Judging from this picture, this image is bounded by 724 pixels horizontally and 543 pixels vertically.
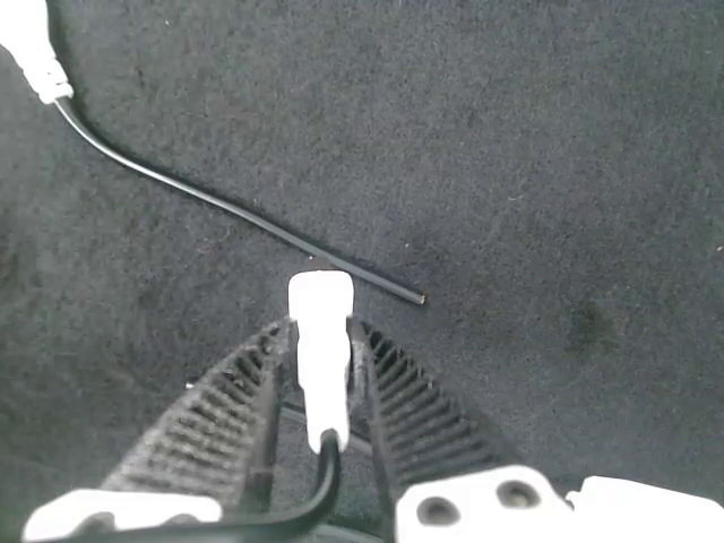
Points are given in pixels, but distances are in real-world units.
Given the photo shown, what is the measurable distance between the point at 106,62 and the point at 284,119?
57mm

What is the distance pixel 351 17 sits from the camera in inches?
6.42

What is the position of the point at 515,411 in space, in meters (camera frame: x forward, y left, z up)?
(0.180, -0.056, -0.052)

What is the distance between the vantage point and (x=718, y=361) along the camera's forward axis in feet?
0.60

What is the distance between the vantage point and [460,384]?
178 millimetres

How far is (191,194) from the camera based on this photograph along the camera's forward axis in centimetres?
16.6

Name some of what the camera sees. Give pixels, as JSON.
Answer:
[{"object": "white plug", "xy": [320, 334]}, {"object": "thin black cord", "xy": [252, 217]}]

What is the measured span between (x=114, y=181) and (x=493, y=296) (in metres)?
0.13

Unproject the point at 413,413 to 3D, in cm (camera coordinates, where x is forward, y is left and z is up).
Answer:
(9.9, -1.1, -2.9)

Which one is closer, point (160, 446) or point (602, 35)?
point (160, 446)

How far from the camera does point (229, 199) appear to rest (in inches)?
6.58

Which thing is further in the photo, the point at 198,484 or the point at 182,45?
the point at 182,45

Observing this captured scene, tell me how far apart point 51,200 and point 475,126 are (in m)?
0.14

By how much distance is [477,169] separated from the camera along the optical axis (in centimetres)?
17.0

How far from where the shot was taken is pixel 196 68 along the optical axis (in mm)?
162

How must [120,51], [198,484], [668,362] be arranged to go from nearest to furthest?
[198,484]
[120,51]
[668,362]

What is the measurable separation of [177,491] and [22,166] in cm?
13.0

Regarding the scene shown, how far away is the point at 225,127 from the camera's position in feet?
0.54
